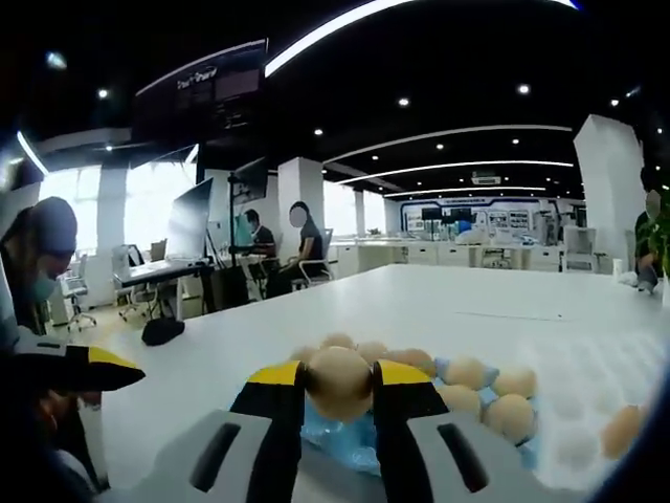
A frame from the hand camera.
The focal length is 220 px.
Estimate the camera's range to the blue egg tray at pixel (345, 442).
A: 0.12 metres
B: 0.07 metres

A

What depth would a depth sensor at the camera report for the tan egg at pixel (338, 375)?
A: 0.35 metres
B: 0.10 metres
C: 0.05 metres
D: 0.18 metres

B

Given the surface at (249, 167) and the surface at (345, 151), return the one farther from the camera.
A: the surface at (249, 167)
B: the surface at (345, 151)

B

